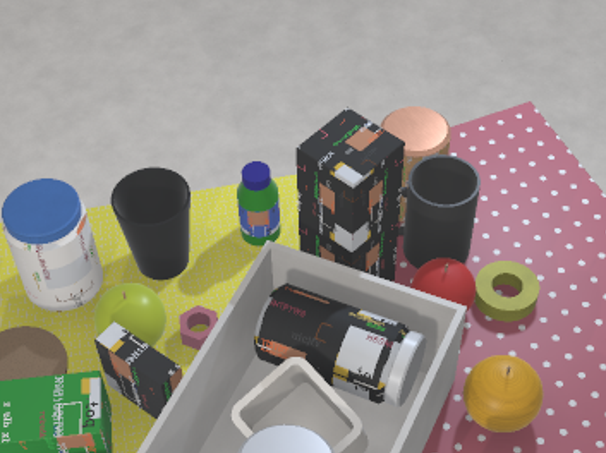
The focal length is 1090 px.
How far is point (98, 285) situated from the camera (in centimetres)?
115.0

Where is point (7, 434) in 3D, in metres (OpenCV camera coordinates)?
(-0.268, 0.189, 0.968)

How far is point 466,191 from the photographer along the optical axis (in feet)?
3.77

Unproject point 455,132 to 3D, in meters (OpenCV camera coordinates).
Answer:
(0.179, -0.108, 1.304)

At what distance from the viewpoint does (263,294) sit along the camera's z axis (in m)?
1.06

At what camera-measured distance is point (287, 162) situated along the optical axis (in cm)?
235.1

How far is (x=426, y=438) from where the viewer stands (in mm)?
1022

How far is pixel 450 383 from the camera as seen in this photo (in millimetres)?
1057

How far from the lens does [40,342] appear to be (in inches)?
43.79

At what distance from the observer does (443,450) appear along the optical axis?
1024 mm

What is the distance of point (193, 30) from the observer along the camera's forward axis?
8.679 feet

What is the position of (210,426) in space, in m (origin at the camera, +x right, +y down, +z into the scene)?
(-0.089, 0.192, 1.031)
